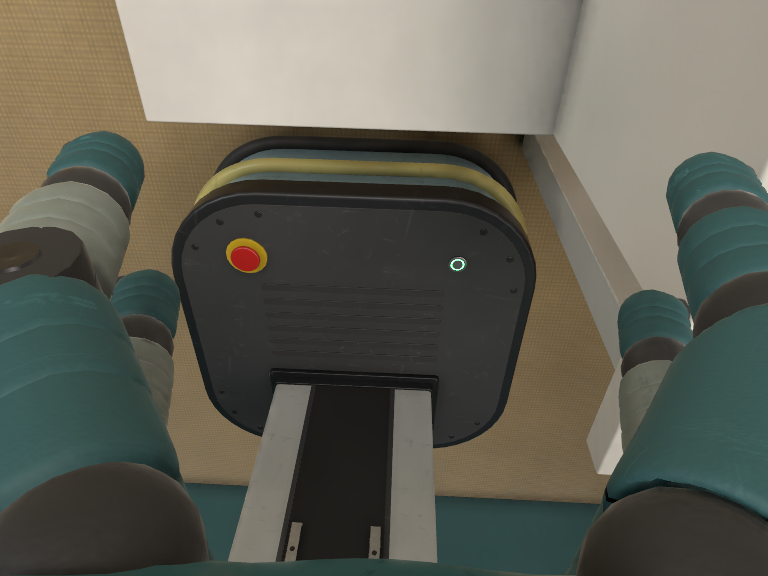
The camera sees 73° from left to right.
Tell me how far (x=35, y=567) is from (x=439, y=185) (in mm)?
587

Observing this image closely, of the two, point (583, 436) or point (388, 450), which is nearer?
point (388, 450)

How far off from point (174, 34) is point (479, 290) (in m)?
0.40

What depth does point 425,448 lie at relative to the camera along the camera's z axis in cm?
62.6

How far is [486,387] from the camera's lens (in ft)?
2.35

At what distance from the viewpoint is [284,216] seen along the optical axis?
56.7 centimetres

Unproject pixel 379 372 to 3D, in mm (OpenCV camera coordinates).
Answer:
(-6, 115, 709)

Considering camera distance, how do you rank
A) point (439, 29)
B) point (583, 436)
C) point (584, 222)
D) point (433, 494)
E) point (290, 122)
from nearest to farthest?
1. point (439, 29)
2. point (290, 122)
3. point (584, 222)
4. point (433, 494)
5. point (583, 436)

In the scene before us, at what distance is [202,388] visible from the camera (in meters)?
1.12

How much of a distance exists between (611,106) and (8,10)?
30.42 inches

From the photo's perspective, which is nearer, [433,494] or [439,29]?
[439,29]

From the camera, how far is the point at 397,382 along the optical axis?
0.71 meters

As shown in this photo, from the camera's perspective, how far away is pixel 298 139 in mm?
670

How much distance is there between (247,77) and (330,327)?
13.29 inches

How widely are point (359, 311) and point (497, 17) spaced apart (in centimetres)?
37.0

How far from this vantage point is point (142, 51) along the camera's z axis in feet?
1.30

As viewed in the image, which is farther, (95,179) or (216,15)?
(216,15)

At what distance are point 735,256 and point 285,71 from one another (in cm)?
38.3

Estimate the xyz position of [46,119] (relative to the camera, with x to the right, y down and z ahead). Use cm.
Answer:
(-49.9, -24.9, 76.7)

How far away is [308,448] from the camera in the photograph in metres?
0.62

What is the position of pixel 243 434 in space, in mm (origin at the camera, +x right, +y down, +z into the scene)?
(-328, 342, 1209)

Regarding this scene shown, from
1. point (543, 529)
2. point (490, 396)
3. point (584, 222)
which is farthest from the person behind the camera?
point (543, 529)

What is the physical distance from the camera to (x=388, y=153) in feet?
2.21
